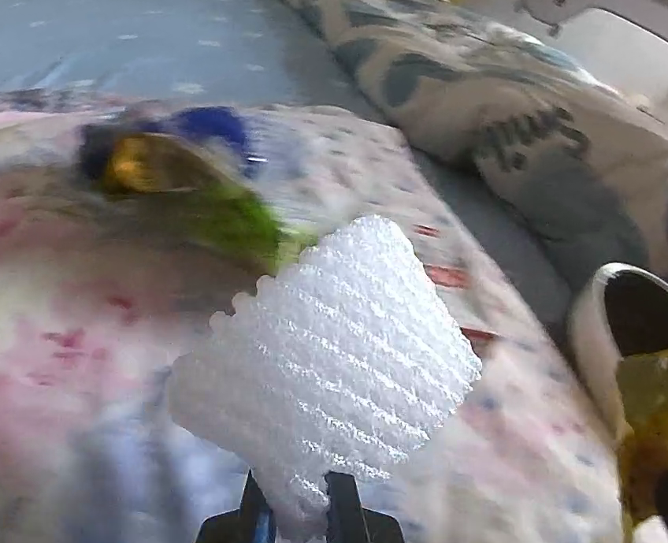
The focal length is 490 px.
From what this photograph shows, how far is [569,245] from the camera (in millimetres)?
484

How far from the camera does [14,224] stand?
221 mm

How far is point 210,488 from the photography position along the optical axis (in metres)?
0.150

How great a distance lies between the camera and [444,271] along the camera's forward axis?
0.285 metres

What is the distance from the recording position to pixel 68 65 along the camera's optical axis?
1.974 feet

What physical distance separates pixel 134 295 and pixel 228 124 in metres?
0.116

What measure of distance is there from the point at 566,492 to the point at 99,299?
9.06 inches

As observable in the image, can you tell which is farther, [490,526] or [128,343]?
[128,343]

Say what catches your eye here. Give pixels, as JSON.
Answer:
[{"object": "white foam net", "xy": [326, 377]}]

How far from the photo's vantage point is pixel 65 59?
2.028 feet

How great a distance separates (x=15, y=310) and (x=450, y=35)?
1064 millimetres

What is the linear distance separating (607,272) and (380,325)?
28.7cm

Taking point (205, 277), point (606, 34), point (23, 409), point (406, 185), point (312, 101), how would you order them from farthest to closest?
1. point (606, 34)
2. point (312, 101)
3. point (406, 185)
4. point (205, 277)
5. point (23, 409)

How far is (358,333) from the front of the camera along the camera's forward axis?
10.1 centimetres

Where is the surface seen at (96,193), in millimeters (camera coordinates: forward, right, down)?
(256, -135, -49)

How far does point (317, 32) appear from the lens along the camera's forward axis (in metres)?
1.026

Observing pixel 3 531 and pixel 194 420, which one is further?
pixel 3 531

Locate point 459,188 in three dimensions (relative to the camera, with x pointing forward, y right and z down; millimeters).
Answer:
(538, 143, -97)
